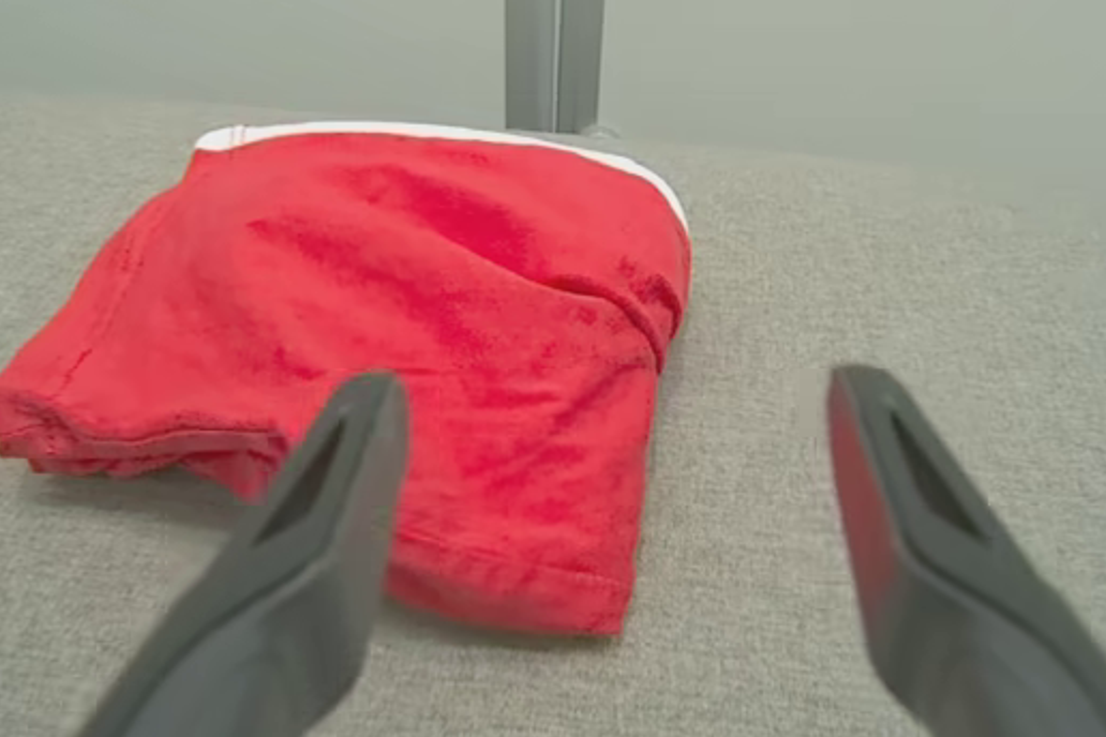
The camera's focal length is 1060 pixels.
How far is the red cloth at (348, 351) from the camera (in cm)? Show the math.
True span: about 15.7 cm
Edge pixels: (72, 300), (653, 409)
Span in the image = sqrt((653 - 72)^2 + (409 - 300)^2) = 591 px
Distance from the camera = focal length * true span / span in the image = 1060 * 15.7 / 591 = 28.2 cm
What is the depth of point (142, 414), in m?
0.240
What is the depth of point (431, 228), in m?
0.291
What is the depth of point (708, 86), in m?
0.803
